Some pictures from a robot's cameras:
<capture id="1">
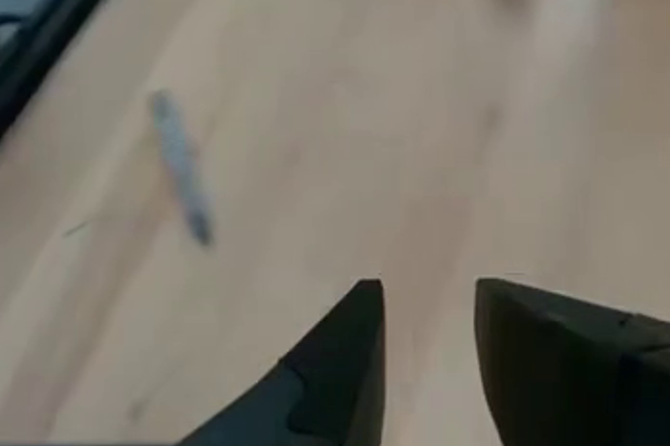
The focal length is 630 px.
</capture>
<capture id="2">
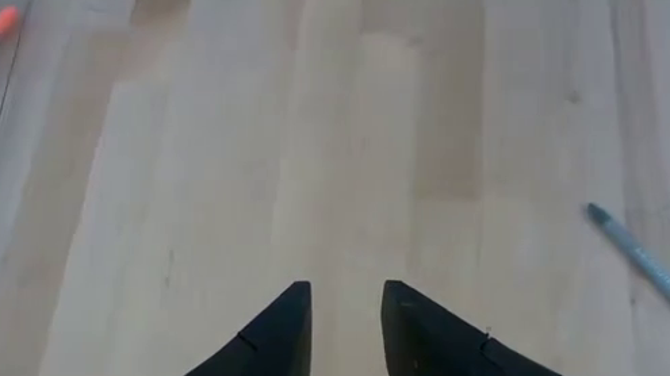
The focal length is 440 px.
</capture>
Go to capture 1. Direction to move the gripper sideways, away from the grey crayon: right.
